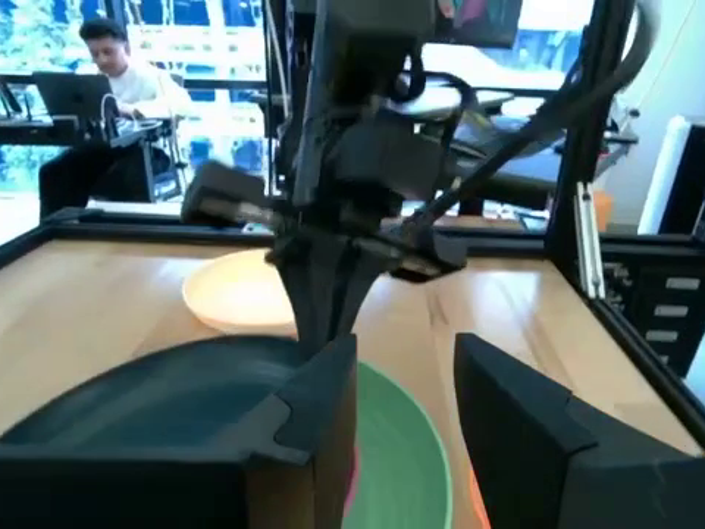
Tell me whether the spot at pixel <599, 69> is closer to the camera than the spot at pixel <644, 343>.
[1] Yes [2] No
[2]
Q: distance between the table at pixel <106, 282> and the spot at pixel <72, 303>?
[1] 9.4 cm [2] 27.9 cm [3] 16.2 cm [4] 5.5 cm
[4]
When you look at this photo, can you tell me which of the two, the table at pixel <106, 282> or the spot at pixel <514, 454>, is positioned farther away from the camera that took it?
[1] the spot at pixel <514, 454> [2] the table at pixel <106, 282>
[2]
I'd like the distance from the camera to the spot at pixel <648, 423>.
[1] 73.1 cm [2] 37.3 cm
[2]
